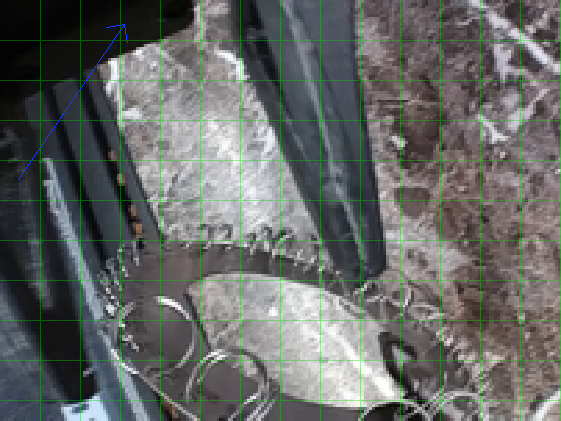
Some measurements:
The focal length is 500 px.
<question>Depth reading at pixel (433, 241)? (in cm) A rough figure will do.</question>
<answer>It's 22cm away.</answer>
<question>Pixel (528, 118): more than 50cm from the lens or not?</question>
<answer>no</answer>
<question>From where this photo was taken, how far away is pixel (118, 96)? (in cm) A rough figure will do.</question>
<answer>Roughly 29cm from the viewpoint.</answer>
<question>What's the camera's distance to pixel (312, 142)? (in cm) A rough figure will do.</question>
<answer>The camera is 7cm from pixel (312, 142).</answer>
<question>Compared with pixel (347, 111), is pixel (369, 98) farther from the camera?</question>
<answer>yes</answer>
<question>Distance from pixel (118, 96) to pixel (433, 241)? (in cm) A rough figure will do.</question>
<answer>About 20cm apart.</answer>
